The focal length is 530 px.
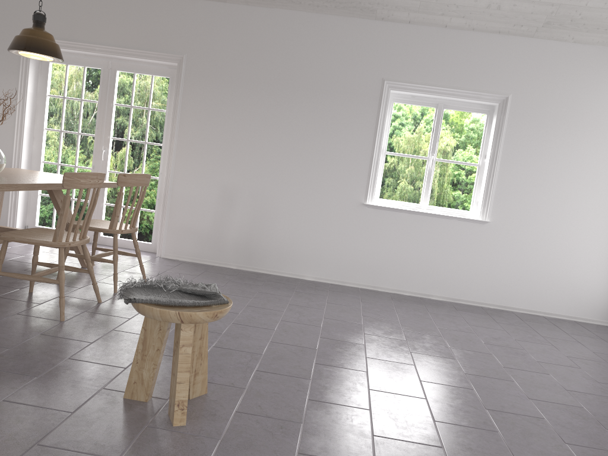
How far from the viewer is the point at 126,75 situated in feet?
18.4

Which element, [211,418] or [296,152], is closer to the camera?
[211,418]

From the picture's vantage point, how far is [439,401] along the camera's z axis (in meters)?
2.74

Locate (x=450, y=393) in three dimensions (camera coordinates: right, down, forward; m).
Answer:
(0.80, 0.90, 2.87)

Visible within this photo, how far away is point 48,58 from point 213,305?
311 centimetres

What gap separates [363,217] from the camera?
5309mm

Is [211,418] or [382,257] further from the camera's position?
[382,257]

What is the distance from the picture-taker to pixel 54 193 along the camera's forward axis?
431cm

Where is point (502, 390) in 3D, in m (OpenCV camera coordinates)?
(1.14, 0.93, 3.03)

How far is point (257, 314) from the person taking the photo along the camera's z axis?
12.7 feet

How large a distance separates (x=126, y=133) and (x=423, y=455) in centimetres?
467

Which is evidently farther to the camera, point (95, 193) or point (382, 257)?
point (382, 257)

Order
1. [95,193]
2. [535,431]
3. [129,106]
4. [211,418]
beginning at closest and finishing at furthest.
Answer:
[211,418]
[535,431]
[95,193]
[129,106]

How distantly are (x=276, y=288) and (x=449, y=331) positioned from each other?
157 cm

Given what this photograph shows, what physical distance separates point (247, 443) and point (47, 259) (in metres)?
3.40

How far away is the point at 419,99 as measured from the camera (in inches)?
210

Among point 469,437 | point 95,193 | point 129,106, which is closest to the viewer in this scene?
point 469,437

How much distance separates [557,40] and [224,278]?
3.87 metres

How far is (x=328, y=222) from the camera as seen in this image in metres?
5.35

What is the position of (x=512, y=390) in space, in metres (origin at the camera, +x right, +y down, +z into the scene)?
(1.21, 0.94, 3.04)

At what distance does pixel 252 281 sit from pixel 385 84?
2317 mm

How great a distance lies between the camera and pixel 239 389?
255cm

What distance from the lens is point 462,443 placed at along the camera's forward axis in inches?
90.9
